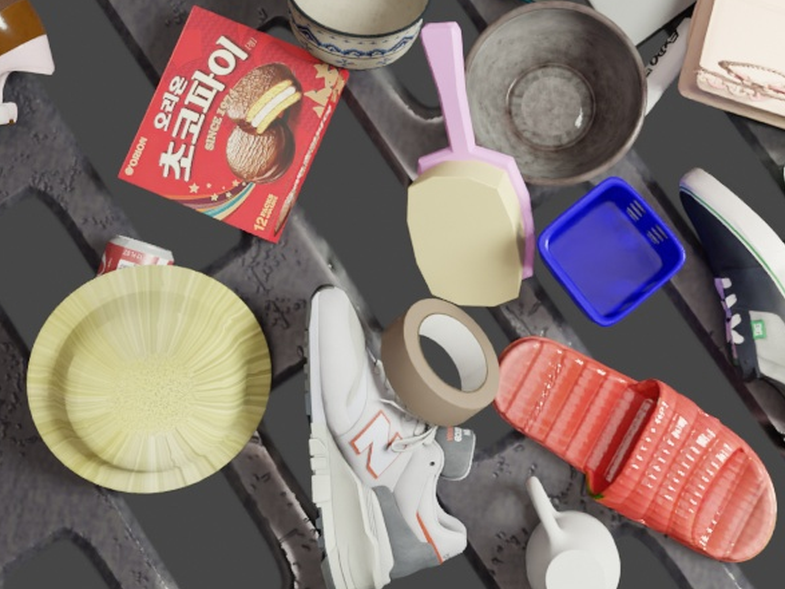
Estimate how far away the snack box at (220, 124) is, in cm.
100.2
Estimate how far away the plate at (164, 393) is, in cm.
94.4
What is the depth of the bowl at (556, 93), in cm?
97.5
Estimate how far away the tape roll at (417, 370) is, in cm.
93.3
